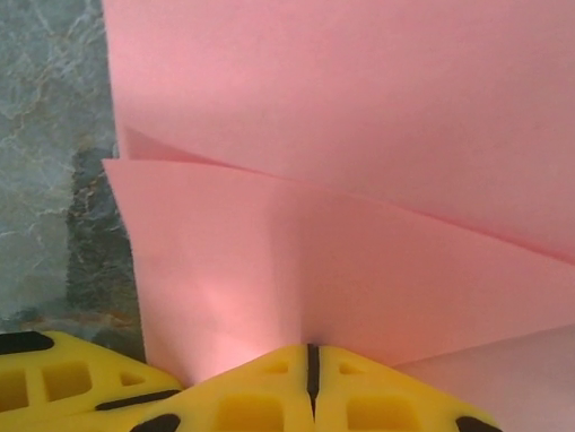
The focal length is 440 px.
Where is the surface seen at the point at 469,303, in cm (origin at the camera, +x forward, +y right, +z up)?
(7.2, 3.0, -1.5)

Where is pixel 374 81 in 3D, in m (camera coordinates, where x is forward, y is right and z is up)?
(0.064, 0.013, 0.020)

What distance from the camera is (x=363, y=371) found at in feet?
0.256

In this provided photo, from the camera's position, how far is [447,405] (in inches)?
2.60

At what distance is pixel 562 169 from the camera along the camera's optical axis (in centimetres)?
5.7

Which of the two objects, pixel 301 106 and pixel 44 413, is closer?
pixel 301 106

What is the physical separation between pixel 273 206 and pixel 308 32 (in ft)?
0.101

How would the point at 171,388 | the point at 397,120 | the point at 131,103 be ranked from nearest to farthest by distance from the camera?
the point at 397,120 < the point at 131,103 < the point at 171,388

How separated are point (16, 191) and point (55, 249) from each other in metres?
0.017

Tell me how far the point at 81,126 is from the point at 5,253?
6.0 centimetres

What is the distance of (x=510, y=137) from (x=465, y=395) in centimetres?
4.9

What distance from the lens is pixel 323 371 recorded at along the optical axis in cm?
7.8

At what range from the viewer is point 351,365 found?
3.19 inches

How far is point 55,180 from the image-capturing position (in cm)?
10.6

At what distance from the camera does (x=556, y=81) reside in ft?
0.175

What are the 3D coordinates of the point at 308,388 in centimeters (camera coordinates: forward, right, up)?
(7.2, 0.4, -2.8)

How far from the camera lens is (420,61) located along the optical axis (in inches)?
2.34

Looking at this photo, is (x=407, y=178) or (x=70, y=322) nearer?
(x=407, y=178)

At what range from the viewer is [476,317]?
2.86 inches

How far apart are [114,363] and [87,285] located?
2.1cm

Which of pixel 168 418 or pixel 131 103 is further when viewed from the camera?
pixel 131 103

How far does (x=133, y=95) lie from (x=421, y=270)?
0.203ft

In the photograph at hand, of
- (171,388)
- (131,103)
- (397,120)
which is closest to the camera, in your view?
(397,120)
